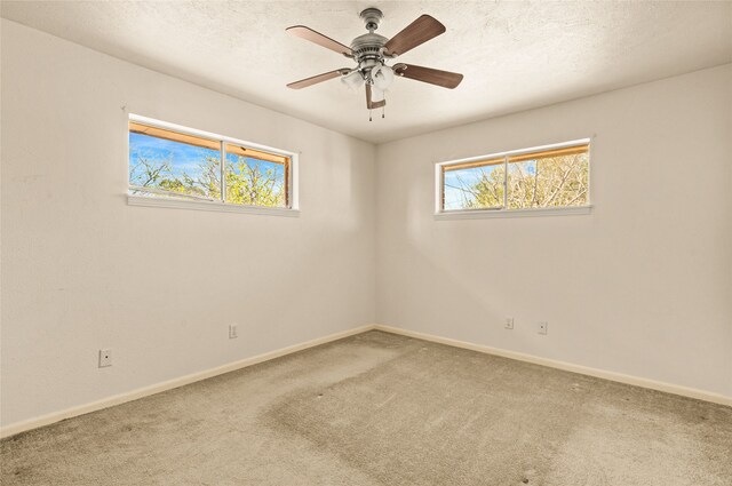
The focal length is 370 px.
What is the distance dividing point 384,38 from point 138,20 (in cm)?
150

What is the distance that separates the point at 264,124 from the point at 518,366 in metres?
3.44

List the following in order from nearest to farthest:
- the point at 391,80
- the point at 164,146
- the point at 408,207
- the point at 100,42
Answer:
the point at 391,80, the point at 100,42, the point at 164,146, the point at 408,207

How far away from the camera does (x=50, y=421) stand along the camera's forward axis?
2.42 m

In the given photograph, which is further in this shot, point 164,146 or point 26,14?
point 164,146

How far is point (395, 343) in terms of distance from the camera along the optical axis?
4.40m

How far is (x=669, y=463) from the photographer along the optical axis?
79.7 inches

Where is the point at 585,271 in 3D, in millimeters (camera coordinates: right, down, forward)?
(2011, 263, 3443)

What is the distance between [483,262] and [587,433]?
79.8 inches

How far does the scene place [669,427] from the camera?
2412 millimetres

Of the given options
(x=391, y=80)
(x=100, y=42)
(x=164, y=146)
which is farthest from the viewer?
(x=164, y=146)

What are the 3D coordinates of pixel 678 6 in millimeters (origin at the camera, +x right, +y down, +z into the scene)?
(1763, -1334, 2113)

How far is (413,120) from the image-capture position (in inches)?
161

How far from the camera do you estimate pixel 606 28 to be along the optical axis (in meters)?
2.31

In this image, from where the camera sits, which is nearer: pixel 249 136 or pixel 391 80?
pixel 391 80

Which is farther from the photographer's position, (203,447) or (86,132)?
(86,132)

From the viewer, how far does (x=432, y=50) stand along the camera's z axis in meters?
2.60

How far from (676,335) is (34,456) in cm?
442

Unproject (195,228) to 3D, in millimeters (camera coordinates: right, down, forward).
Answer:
(-1470, -128, 3225)

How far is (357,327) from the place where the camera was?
4.88 meters

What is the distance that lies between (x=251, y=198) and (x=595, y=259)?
130 inches

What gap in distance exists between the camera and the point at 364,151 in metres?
4.99

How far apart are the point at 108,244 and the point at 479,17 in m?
2.91
